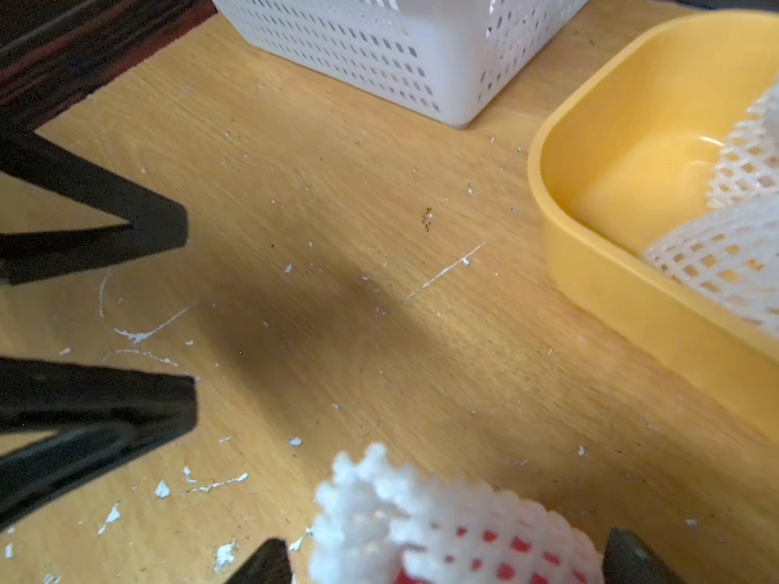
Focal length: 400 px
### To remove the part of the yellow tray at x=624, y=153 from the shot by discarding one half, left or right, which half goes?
Right

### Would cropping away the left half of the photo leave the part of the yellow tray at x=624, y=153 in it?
Yes

